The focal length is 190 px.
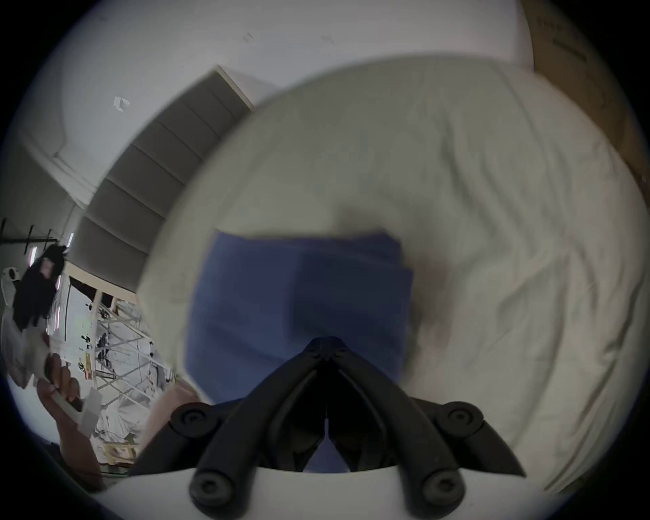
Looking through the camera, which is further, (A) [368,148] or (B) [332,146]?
(B) [332,146]

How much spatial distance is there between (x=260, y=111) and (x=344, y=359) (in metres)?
0.929

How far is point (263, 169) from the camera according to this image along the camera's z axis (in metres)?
0.318

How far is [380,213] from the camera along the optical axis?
0.562 ft

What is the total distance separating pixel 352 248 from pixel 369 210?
0.043 meters

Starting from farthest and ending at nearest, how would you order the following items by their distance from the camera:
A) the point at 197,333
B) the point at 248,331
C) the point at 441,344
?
the point at 197,333 → the point at 248,331 → the point at 441,344

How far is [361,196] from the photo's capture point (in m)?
0.190

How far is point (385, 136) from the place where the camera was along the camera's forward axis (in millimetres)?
215

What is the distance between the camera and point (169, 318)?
0.284m

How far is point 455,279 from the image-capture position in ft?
0.391

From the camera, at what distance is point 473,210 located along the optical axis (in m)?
0.131

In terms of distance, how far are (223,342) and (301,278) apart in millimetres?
121

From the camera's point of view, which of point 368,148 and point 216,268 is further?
point 216,268

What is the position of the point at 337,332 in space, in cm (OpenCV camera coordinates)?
(1.0, 5.4, 13.9)

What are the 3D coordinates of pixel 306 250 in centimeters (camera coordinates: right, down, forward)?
(-1.7, -1.0, 18.2)

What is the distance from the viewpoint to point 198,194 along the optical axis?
0.474m

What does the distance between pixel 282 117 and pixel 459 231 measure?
1.774 ft

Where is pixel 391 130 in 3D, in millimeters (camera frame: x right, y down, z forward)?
(92, -178, 216)

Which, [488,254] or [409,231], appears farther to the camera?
[409,231]

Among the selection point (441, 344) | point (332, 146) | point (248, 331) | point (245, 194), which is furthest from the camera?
point (245, 194)

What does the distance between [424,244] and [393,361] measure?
0.092 m

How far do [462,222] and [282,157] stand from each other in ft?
0.981

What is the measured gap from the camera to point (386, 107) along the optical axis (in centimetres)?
24.9
